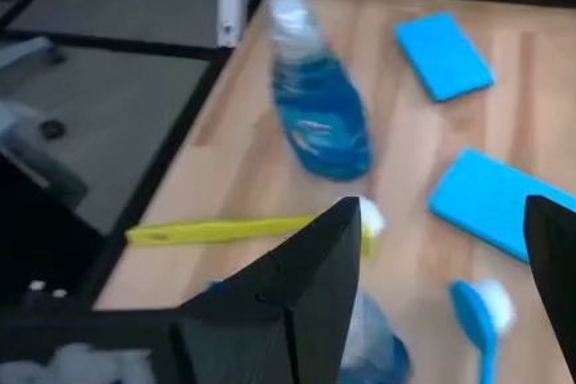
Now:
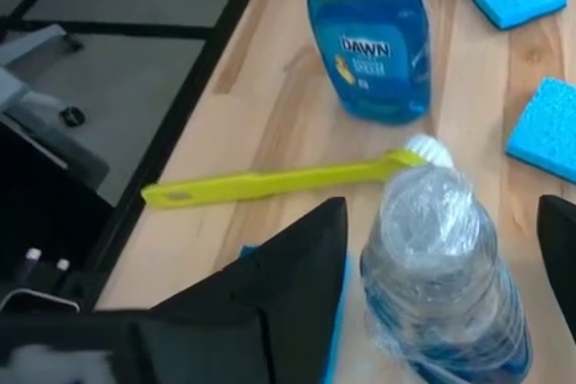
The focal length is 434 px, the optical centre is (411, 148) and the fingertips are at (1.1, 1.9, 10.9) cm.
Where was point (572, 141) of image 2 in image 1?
[480, 203]
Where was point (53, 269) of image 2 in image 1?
[50, 297]
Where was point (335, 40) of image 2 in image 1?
[292, 120]
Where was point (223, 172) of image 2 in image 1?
[196, 217]
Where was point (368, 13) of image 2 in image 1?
[316, 106]
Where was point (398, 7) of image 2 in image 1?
[339, 102]
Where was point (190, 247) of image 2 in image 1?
[164, 280]
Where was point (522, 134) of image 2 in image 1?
[441, 196]
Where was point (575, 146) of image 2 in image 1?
[481, 208]
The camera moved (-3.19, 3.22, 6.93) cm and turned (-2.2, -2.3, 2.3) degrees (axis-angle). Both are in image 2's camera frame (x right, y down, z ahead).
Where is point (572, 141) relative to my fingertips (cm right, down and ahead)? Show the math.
Same point in image 1: (480, 203)
Lens distortion: small
Corrected for the turn = (480, 203) rotated by (2.2, 2.3, -2.3) degrees = (500, 183)
Parallax in x = 500 − 572 = -72 px
Pixels from centre = 500 − 411 = 89 px
Depth = (focal length × move right − pixels from centre × move ahead) ÷ parallax = (434 × (-3.19) − 89 × 6.93) ÷ (-72) = (-1384.46 − 616.77) ÷ (-72) = -2001.23 ÷ (-72) = 27.8 cm
Right of the camera = (x − centre x) × depth ÷ focal length = (572 − 411) × 27.8 ÷ 434 = 10.3 cm
Down from the camera = (y − centre y) × depth ÷ focal length = (141 − 148) × 27.8 ÷ 434 = -0.4 cm
Offset = (right, down, depth) − fingertips = (10.3, -0.4, 27.8) − (1.1, 1.9, 10.9) = (9.2, -2.3, 16.9) cm
Between the fingers? no
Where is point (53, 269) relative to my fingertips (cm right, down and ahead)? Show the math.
Same point in image 1: (50, 297)
Lens distortion: small
Corrected for the turn = (50, 297) rotated by (2.2, 2.3, -2.3) degrees = (88, 288)
Parallax in x = 88 − 53 = 35 px
Pixels from centre = 88 − 411 = -323 px
Depth = (focal length × move right − pixels from centre × move ahead) ÷ parallax = (434 × (-3.19) − (-323) × 6.93) ÷ 35 = (-1384.46 − (-2238.39)) ÷ 35 = 853.93 ÷ 35 = 24.4 cm
Right of the camera ≈ -20.4 cm
Down from the camera ≈ 6.8 cm
Offset = (right, down, depth) − fingertips = (-20.4, 6.8, 24.4) − (1.1, 1.9, 10.9) = (-21.5, 4.9, 13.5) cm
Between the fingers? no
